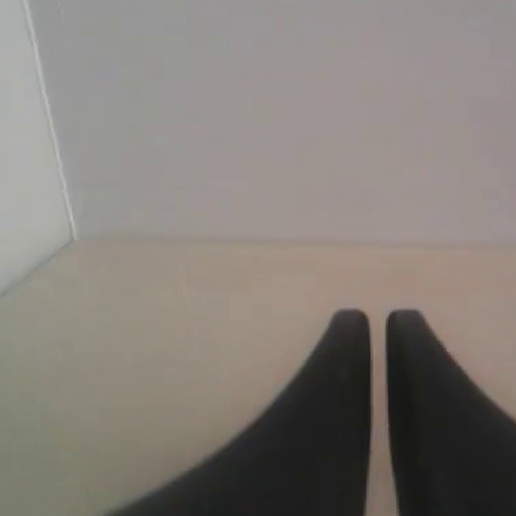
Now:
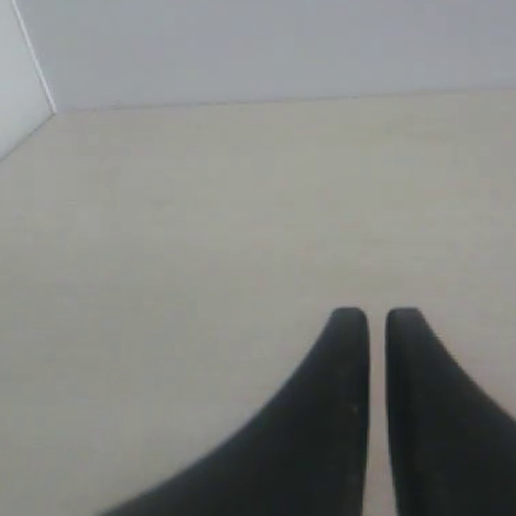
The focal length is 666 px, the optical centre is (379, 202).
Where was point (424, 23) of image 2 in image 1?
[427, 176]
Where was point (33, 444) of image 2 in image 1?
out of view
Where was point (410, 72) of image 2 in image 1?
[411, 219]
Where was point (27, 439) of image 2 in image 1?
out of view
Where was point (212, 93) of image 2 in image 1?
[221, 222]
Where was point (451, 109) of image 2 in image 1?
[448, 257]
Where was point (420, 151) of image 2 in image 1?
[416, 298]
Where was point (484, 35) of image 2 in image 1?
[482, 192]
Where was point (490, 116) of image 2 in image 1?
[485, 267]
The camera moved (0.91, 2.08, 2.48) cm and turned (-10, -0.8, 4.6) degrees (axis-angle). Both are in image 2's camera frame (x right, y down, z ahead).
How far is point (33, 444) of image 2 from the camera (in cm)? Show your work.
Same point in image 1: out of view, so can't triangulate
Depth by eye ≈ 33.5 cm
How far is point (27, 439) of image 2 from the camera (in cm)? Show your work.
Same point in image 1: out of view, so can't triangulate
Depth by eye ≈ 33.7 cm
